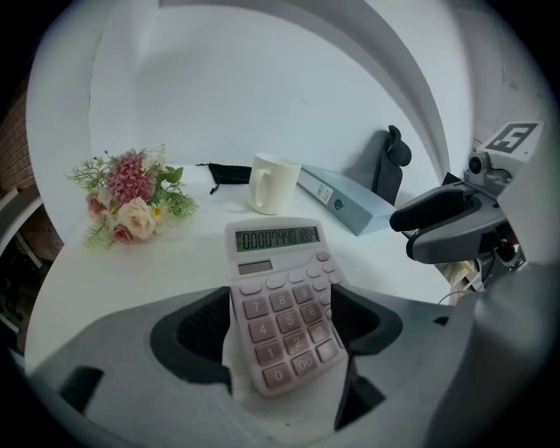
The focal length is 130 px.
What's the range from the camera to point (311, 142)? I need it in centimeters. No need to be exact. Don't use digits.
forty-nine centimetres
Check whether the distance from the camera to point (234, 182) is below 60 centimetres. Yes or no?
yes
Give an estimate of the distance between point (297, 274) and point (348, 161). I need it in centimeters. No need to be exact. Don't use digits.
sixty-nine centimetres
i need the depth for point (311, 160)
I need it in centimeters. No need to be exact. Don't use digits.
fifty-four centimetres
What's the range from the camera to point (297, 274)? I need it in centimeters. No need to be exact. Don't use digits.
twelve centimetres
